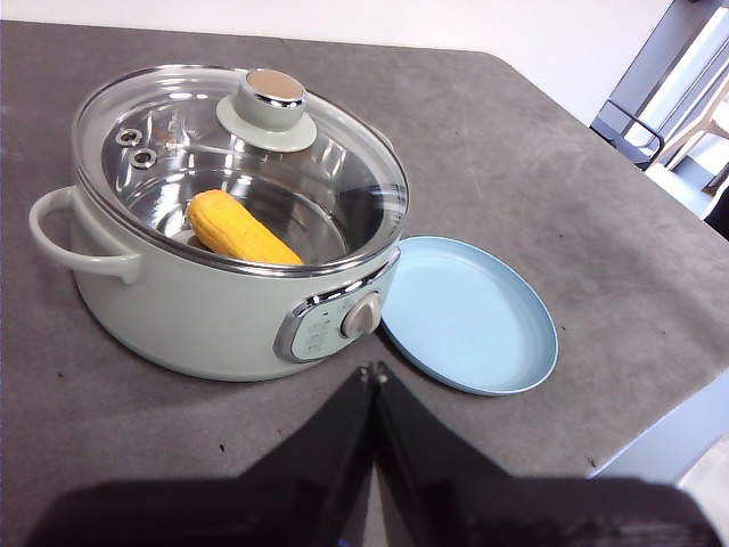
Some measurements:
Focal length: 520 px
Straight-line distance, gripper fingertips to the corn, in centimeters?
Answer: about 30.0 centimeters
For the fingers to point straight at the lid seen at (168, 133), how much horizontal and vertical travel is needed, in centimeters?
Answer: 16.4 centimeters to the left, then 3.2 centimeters up
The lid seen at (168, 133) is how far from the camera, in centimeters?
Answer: about 41.6 centimeters
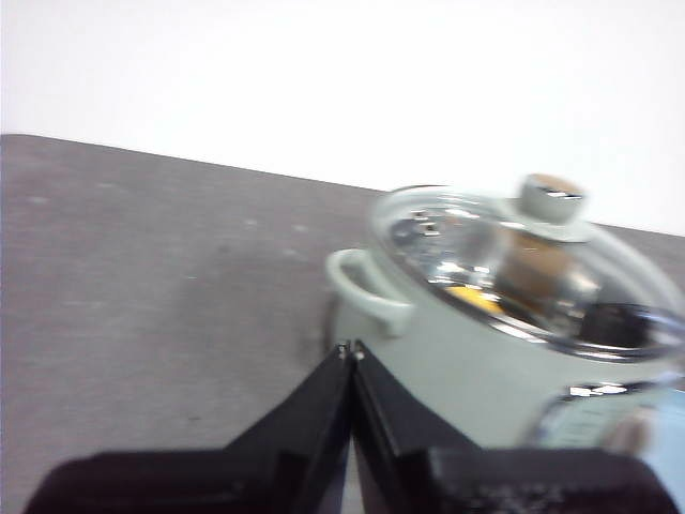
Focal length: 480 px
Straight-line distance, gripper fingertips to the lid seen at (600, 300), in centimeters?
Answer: about 35.9 centimeters
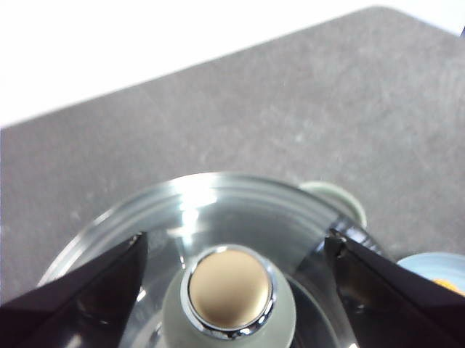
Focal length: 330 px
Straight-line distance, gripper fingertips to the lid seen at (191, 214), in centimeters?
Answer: about 14.8 centimeters
